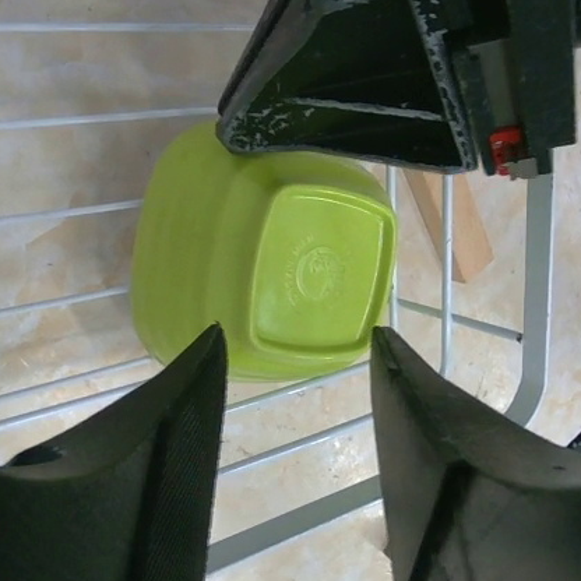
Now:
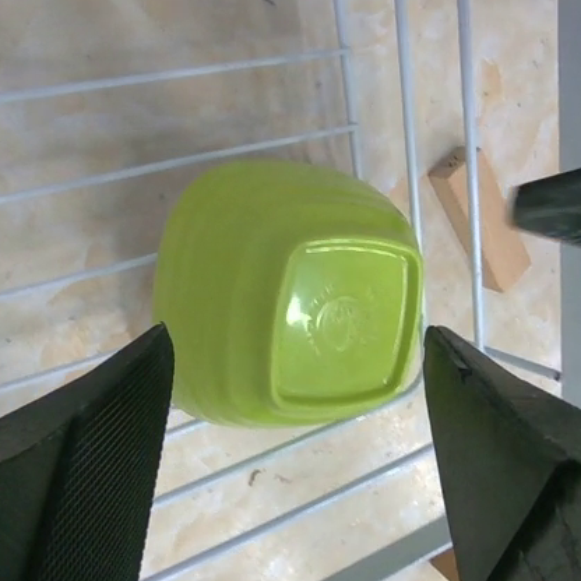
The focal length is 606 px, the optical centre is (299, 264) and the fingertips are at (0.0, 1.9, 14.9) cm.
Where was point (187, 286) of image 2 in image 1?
[170, 230]
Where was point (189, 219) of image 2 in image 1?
[177, 164]
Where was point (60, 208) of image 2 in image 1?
[49, 152]
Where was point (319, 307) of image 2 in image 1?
[298, 256]
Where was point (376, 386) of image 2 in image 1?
[349, 340]
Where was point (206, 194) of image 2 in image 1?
[195, 142]
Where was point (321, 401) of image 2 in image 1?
[297, 348]
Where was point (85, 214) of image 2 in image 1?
[73, 161]
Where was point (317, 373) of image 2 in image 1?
[294, 320]
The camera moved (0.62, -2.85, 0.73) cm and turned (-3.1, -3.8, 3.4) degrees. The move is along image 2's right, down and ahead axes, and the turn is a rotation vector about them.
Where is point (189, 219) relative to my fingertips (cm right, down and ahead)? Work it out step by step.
Same point in image 1: (177, 164)
Lens distortion: small
Without the rotation = (177, 164) rotated by (3.1, 3.8, -3.4) degrees = (211, 138)
Shift in y = 138 - 219 = -81 px
Pixels from centre = 138 - 264 = -126 px
Depth = (focal length · move down - pixels from centre · move ahead) / shift = (606 · (-2.85) - (-126) · 0.73) / (-81) = (-1727.1 - (-91.98)) / (-81) = -1635.12 / (-81) = 20.2 cm
Right of the camera = (x - centre x) · depth / focal length = (189 - 299) · 20.2 / 606 = -3.7 cm
Down from the camera = (y - centre y) · depth / focal length = (219 - 264) · 20.2 / 606 = -1.5 cm
From the fingertips = (right, down, depth) - fingertips = (-3.7, -1.5, 20.2) - (0.0, 1.9, 14.9) = (-3.7, -3.4, 5.3) cm
Between the fingers? no
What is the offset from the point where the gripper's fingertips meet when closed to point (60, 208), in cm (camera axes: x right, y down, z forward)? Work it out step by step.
Same point in image 1: (49, 152)
Lens distortion: small
Without the rotation = (49, 152) rotated by (3.1, 3.8, -3.4) degrees = (85, 135)
Shift in y = 135 - 208 = -73 px
Pixels from centre = 135 - 264 = -129 px
Depth = (focal length · move down - pixels from centre · move ahead) / shift = (606 · (-2.85) - (-129) · 0.73) / (-73) = (-1727.1 - (-94.17)) / (-73) = -1632.93 / (-73) = 22.4 cm
Right of the camera = (x - centre x) · depth / focal length = (60 - 299) · 22.4 / 606 = -8.8 cm
Down from the camera = (y - centre y) · depth / focal length = (208 - 264) · 22.4 / 606 = -2.1 cm
From the fingertips = (right, down, depth) - fingertips = (-8.8, -2.1, 22.4) - (0.0, 1.9, 14.9) = (-8.8, -4.0, 7.5) cm
Between the fingers? no
